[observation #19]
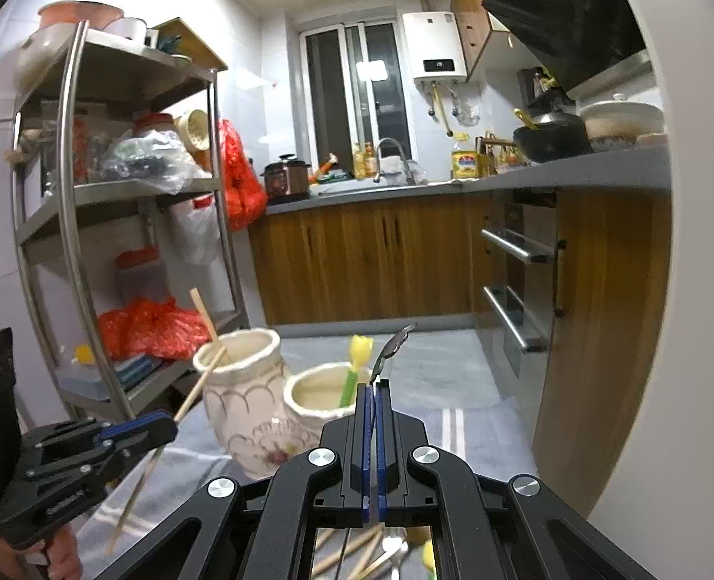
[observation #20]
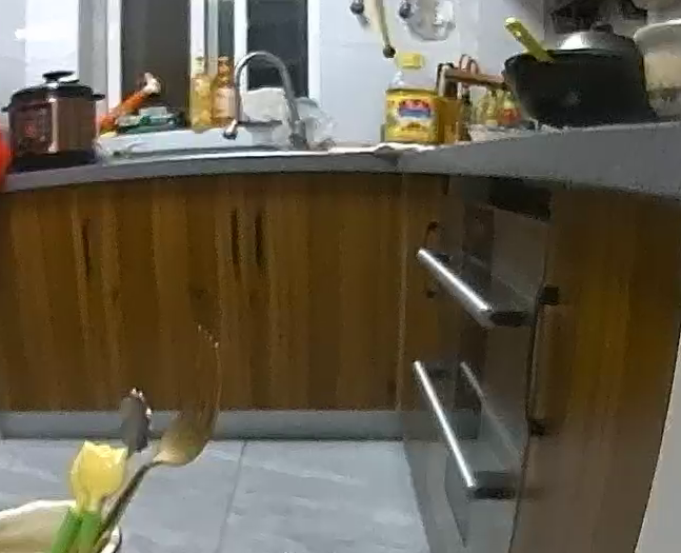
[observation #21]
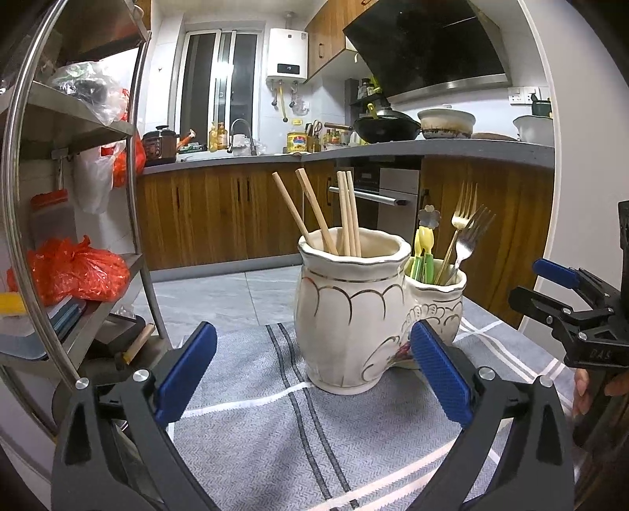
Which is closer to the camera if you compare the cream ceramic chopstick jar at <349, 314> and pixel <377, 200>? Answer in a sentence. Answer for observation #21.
Pretty sure it's the cream ceramic chopstick jar at <349, 314>.
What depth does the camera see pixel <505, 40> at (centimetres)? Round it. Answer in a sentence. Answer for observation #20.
That's 190 centimeters.
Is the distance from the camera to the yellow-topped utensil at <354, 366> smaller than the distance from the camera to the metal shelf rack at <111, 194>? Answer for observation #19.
Yes.
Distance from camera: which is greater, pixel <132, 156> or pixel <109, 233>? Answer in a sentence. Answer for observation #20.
Pixel <132, 156> is deeper.
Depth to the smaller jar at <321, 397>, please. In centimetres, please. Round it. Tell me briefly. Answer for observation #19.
Depth: 28 centimeters.
